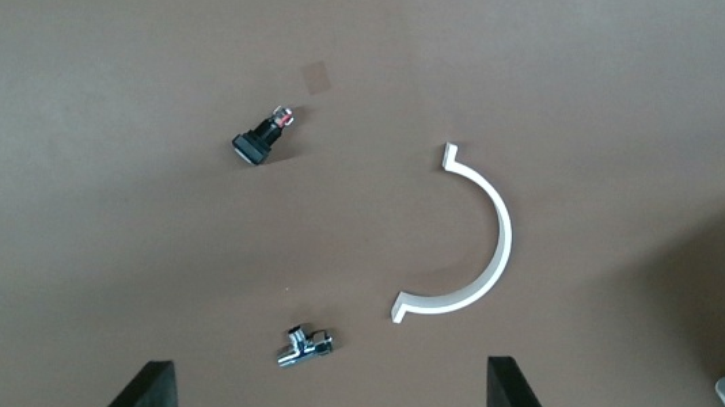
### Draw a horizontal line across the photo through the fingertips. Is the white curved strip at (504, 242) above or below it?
Above

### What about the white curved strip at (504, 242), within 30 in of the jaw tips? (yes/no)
Yes

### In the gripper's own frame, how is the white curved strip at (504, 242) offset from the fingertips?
Right 5.8 in, then down 1.7 in, then forward 14.5 in

